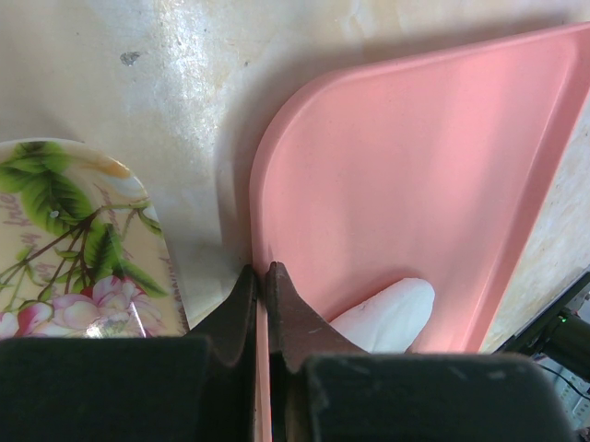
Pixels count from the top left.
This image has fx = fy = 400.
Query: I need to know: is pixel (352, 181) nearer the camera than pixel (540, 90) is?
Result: Yes
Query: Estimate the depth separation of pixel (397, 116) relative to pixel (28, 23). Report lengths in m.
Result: My estimate is 0.082 meters.
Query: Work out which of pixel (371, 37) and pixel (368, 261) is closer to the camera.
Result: The closer one is pixel (371, 37).
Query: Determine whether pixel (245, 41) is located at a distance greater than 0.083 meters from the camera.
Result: Yes
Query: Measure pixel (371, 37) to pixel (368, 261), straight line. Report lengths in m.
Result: Somewhere around 0.101 meters.
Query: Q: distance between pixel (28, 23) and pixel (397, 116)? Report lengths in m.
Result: Around 0.125 meters.
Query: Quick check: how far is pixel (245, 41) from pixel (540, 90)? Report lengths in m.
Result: That's roughly 0.192 meters.
